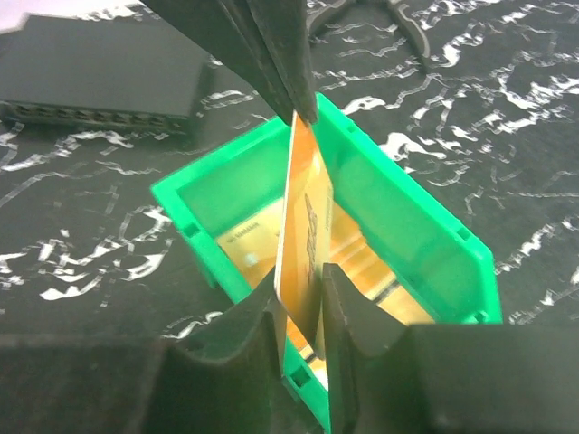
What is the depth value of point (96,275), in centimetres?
27.0
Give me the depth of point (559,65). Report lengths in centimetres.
38.8
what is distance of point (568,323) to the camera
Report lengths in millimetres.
262
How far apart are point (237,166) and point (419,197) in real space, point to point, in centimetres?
10.5
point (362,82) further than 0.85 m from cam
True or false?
false
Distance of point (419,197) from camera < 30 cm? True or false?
true
